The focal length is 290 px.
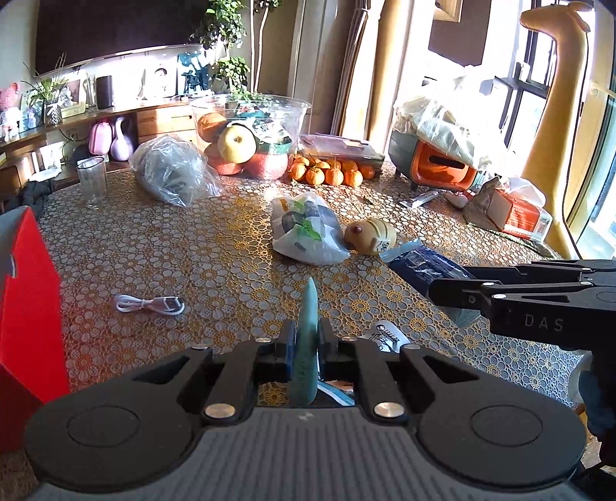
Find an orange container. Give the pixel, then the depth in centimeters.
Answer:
(439,166), 55.4 centimeters

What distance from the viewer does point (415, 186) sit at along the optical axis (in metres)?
0.595

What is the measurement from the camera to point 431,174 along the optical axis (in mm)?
565

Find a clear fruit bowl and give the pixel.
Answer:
(297,116)

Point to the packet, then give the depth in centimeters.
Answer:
[420,266], 21.4 centimeters

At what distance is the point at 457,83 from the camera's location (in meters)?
0.444

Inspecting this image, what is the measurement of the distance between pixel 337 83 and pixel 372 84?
0.200m

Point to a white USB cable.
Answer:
(150, 305)

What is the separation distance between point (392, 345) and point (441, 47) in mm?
1988

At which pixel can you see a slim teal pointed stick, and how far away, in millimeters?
(310,308), 135 millimeters

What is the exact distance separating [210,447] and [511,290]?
0.499 feet

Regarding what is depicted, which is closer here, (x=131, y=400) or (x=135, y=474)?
(x=135, y=474)

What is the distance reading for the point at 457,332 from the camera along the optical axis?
285 millimetres

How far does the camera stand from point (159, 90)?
1414 millimetres

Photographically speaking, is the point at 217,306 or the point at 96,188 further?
the point at 96,188

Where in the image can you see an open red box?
(27, 308)

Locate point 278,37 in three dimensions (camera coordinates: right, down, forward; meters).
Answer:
(-0.165, -1.311, 1.360)

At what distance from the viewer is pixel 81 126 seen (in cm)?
127.5

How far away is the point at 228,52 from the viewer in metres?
1.341

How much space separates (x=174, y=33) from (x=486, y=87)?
2.273 m

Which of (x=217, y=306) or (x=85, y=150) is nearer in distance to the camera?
(x=217, y=306)

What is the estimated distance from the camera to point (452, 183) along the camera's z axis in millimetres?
583

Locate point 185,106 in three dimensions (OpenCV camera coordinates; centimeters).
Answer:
(-64.5, -80.3, 130.5)
